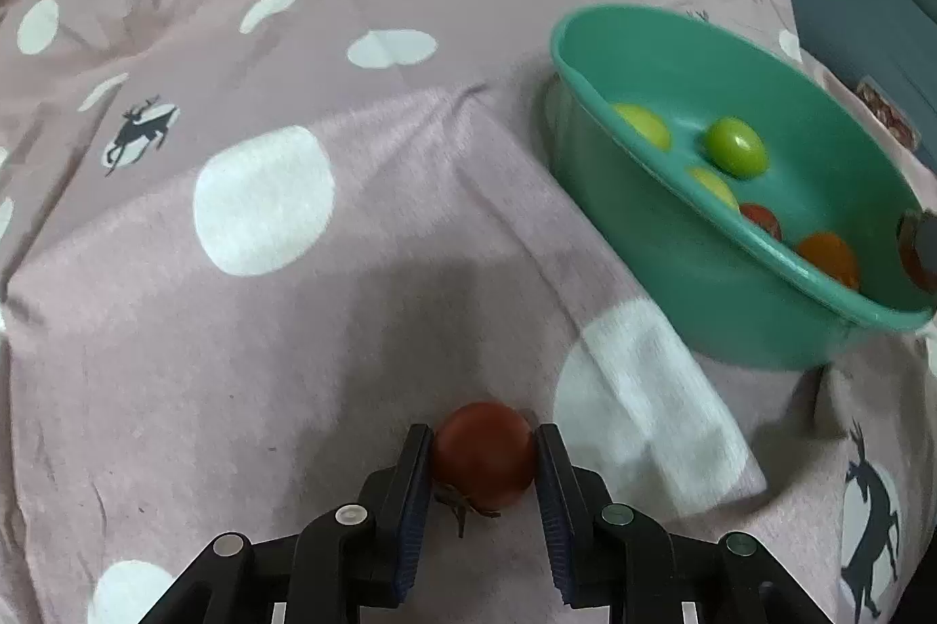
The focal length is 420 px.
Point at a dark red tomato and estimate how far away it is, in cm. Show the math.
Pixel: (482, 447)
Edges: (443, 422), (529, 485)
Apparent size = √((529 - 443)² + (485 - 422)²) = 107 px
Real size ≈ 2.9 cm
Depth = focal length · real size / apparent size = 420 · 2.9 / 107 = 11.4 cm
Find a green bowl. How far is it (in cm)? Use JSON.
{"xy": [734, 292], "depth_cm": 10.5}
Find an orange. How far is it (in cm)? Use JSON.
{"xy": [821, 249], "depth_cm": 15.0}
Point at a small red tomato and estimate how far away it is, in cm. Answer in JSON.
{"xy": [761, 215], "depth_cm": 16.5}
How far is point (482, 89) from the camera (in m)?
0.18
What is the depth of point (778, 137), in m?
0.20
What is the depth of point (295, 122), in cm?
20.1
